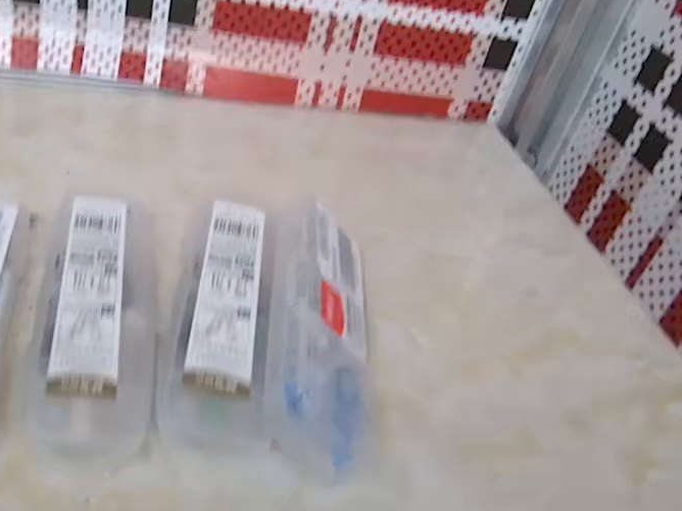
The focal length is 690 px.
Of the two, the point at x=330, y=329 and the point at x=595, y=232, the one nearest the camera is the point at x=330, y=329.
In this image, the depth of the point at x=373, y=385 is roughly 0.30 meters.
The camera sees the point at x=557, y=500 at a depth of 0.28 meters.
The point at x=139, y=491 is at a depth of 0.22 meters.
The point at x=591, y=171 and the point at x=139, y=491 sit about 0.38 meters from each other.
